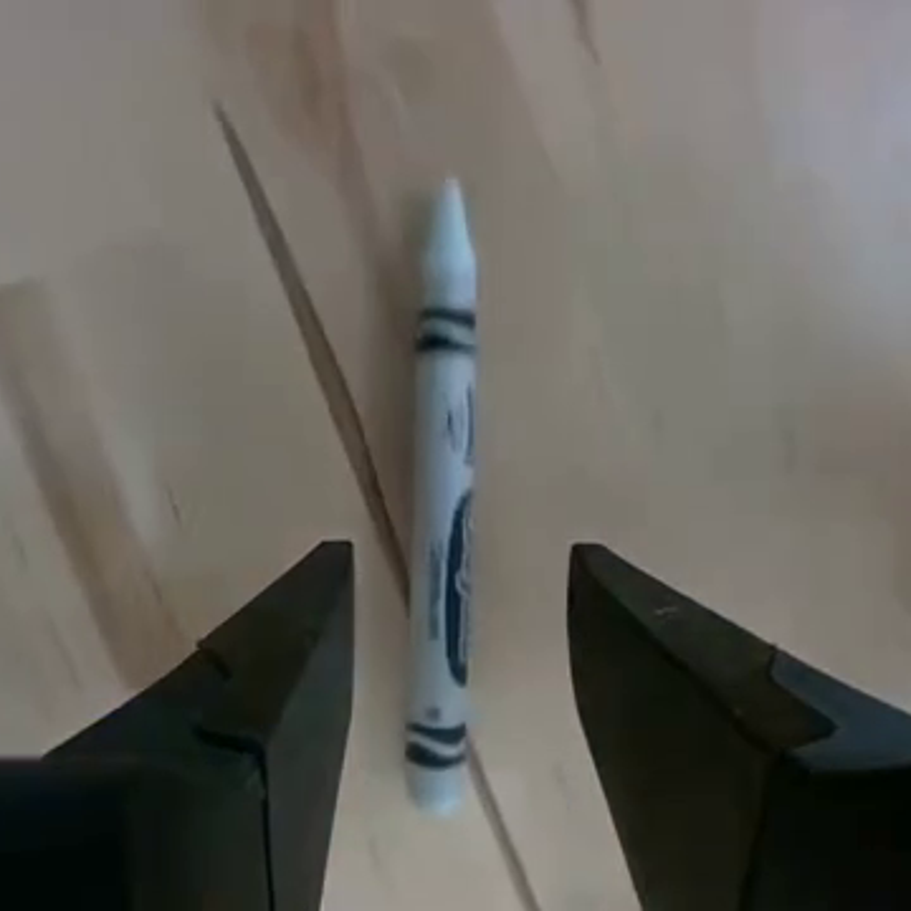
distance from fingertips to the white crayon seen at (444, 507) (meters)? About 0.015m
